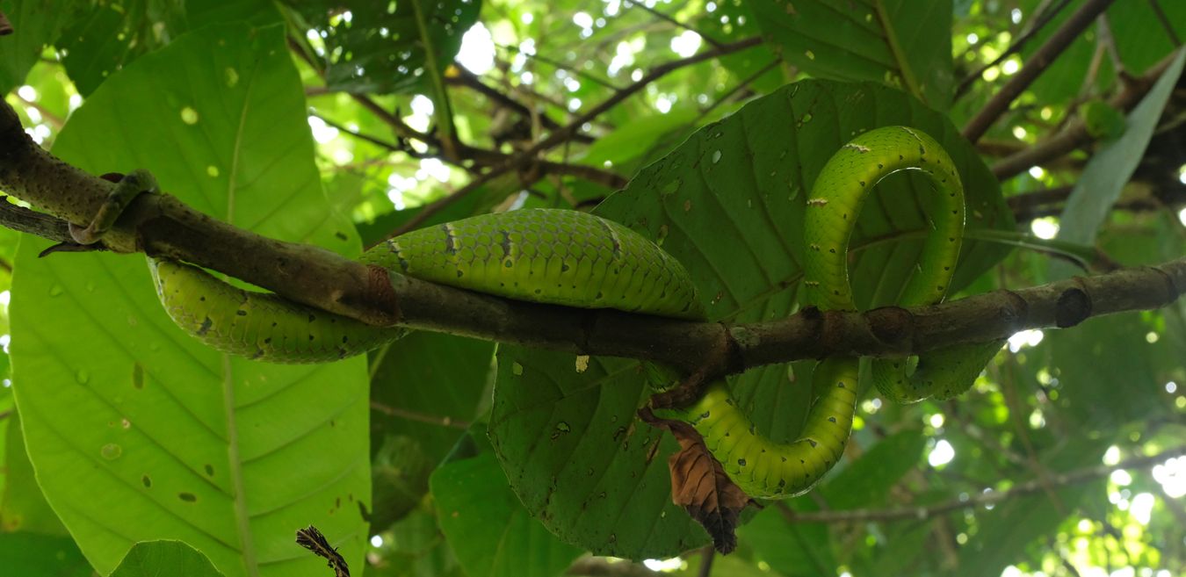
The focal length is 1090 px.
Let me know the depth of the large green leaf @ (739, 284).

about 37.8 cm

